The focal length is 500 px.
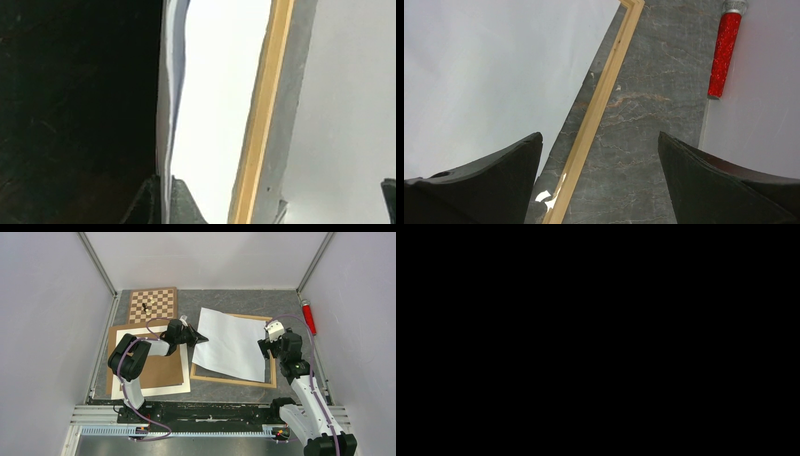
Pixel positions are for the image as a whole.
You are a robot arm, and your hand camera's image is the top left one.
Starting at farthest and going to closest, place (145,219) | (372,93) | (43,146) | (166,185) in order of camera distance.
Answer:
(372,93) > (43,146) > (166,185) > (145,219)

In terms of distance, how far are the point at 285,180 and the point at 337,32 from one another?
0.795 ft

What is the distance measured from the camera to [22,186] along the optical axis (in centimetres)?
18.7

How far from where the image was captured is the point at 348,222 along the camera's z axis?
0.768 meters

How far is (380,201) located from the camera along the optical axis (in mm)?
739

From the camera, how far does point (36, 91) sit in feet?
0.603

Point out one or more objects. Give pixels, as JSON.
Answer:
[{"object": "thin sheet", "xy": [228, 25]}]

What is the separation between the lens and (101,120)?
0.231 metres

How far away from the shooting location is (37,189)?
0.643ft

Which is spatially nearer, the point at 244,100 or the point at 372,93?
the point at 244,100

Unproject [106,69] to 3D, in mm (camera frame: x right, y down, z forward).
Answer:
(-42, -19, 224)

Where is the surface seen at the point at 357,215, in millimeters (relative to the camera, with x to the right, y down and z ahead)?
(241, 158, 760)

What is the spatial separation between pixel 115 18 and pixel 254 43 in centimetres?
22.7

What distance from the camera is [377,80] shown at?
695 millimetres

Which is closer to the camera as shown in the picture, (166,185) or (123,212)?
(166,185)

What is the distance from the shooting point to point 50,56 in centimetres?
18.7

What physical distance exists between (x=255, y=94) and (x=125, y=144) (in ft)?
0.754

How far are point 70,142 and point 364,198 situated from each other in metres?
0.627
